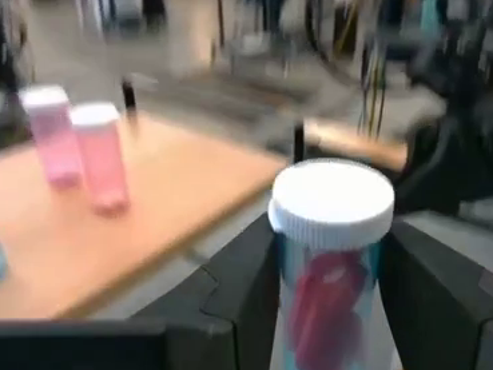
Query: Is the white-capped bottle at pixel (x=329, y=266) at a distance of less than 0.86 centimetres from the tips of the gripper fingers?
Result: no
